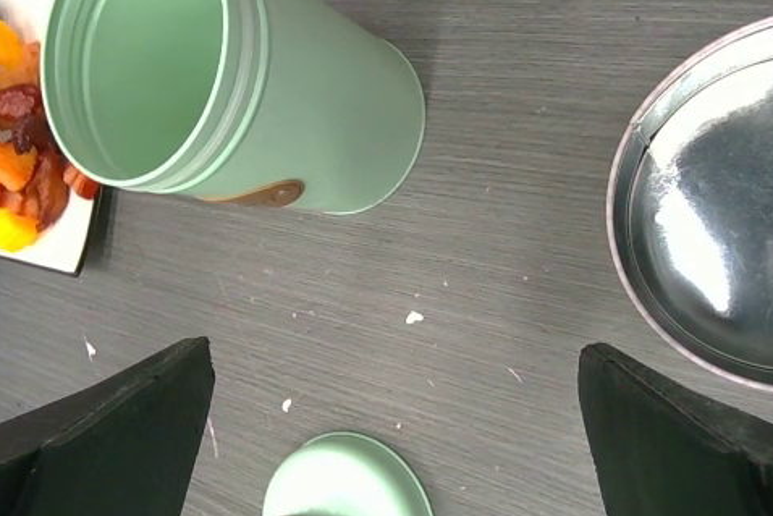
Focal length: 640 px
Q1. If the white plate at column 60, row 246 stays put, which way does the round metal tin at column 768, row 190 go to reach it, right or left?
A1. left

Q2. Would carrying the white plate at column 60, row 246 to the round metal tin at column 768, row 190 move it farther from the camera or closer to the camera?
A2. closer

